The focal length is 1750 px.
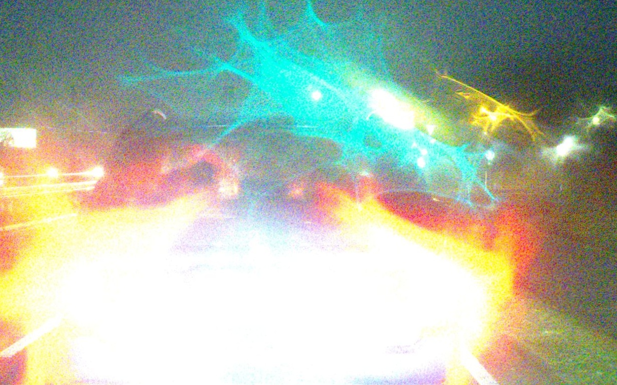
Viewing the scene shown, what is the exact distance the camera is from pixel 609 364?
40.0 feet

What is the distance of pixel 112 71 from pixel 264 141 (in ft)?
2.46

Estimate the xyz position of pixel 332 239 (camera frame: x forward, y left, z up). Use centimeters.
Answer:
(728, -10, -20)

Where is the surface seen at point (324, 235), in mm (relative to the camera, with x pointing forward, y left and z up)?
(7292, -65, -178)

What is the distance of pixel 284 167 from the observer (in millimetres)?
7348

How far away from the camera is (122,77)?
7.40 meters

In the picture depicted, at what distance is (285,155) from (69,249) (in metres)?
0.98

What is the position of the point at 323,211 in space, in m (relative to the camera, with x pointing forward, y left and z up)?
(7.30, -0.06, -0.08)

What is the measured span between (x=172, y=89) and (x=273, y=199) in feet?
2.03

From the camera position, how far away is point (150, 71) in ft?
24.2

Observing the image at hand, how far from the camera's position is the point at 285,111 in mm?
7426

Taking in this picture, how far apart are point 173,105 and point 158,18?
1.25 feet

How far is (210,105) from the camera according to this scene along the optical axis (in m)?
7.30

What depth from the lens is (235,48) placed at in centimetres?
724

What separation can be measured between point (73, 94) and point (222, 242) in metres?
0.87

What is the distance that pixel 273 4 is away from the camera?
284 inches

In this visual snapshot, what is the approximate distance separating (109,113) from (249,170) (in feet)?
2.11

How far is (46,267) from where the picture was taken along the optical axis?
7.30 metres
